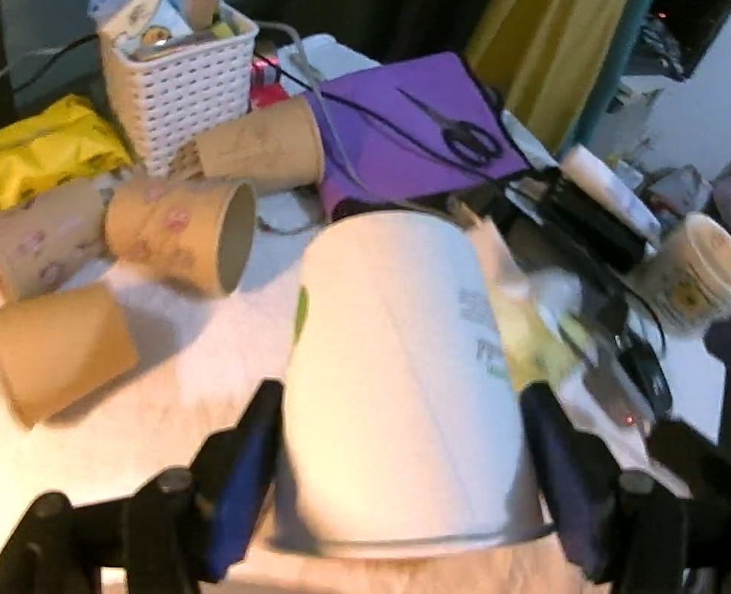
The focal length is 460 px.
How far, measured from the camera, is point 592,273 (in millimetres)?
374

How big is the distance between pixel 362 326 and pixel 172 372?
0.641 ft

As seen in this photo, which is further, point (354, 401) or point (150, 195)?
point (150, 195)

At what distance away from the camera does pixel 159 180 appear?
260 millimetres

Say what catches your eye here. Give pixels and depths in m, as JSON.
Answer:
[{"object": "white paper cup", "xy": [405, 376], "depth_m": 0.092}, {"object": "white basket", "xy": [178, 91], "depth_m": 0.273}]

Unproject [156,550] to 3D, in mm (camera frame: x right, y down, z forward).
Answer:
(-33, 39, 57)

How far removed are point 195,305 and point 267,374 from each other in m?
0.067

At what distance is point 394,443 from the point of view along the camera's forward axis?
0.084 m

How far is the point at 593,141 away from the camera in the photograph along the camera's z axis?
3.272ft

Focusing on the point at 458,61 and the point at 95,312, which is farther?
the point at 458,61

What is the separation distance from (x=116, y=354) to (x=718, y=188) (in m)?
2.175

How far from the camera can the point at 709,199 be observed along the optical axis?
1553mm

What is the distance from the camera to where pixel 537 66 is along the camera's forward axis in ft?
2.734

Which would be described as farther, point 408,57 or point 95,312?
point 408,57

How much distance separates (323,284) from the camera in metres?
0.112

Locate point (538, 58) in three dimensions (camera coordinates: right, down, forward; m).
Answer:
(0.355, -0.498, 0.818)

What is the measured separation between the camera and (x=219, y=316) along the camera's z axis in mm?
283

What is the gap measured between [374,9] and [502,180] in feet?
2.371
